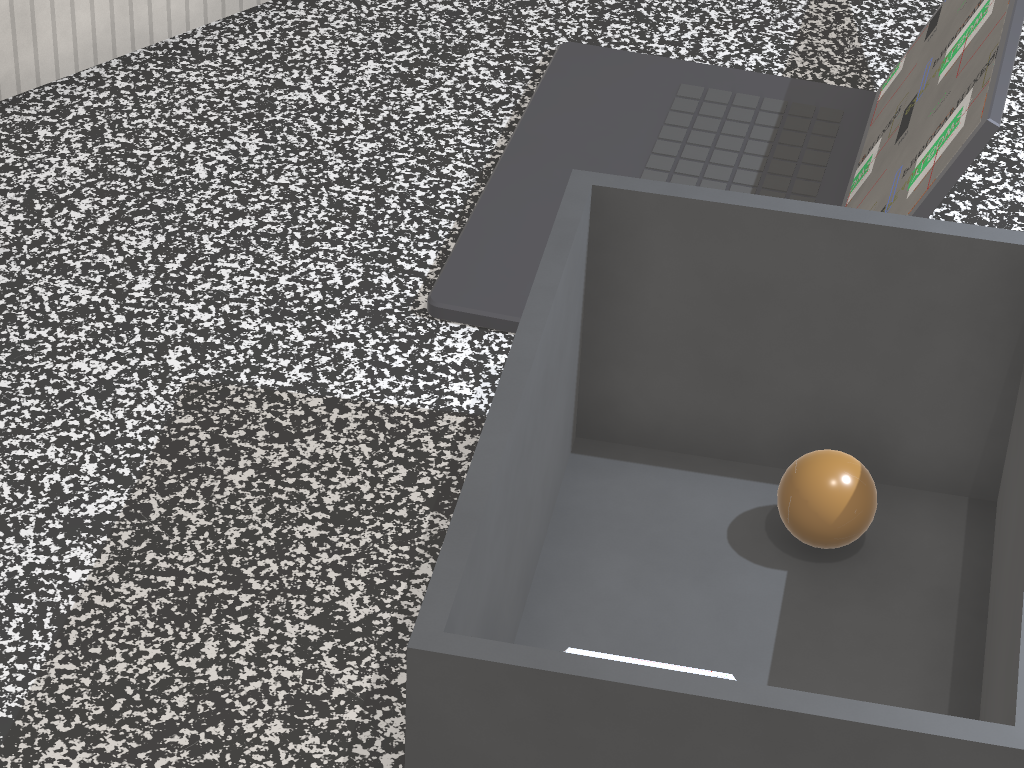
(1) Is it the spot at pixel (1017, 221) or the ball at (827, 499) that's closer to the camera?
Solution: The ball at (827, 499).
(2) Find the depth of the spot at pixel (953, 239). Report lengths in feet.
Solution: 4ft.
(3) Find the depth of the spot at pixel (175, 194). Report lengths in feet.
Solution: 5ft.
